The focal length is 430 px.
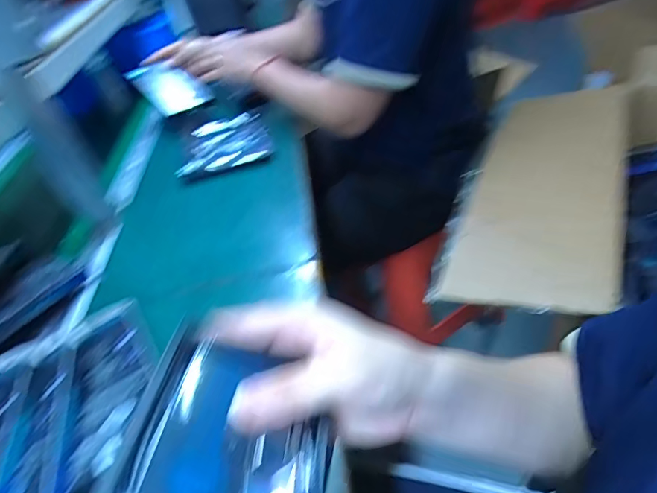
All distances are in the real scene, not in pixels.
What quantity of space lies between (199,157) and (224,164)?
2.62 inches

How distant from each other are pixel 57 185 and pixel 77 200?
34 millimetres

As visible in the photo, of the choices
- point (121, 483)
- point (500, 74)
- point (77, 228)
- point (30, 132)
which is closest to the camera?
point (121, 483)

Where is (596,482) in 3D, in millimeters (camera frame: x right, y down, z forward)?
(163, 143, 263)

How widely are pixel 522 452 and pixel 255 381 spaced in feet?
0.663

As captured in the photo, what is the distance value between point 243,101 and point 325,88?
0.817ft

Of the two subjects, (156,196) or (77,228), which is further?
(156,196)

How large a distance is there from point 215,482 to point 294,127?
27.55 inches

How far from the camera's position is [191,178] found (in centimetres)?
72.9

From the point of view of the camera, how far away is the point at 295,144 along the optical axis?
771mm

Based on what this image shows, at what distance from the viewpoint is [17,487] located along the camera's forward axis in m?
0.340

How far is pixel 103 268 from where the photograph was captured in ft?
1.951

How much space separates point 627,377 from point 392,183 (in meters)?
0.611

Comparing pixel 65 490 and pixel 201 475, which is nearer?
pixel 201 475

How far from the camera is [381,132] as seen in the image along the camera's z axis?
0.752 meters

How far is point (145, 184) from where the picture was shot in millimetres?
751

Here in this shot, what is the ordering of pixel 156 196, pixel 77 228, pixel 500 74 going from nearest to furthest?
pixel 77 228
pixel 156 196
pixel 500 74

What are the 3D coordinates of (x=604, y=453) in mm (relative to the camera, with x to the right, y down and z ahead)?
(166, 125, 261)

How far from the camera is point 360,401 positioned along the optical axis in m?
0.227

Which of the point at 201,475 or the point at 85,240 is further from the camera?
the point at 85,240

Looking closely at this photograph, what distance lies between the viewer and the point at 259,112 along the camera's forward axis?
2.819 ft

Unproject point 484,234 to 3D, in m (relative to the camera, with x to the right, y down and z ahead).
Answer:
(0.200, -0.016, 0.555)

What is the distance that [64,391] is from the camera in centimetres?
38.3
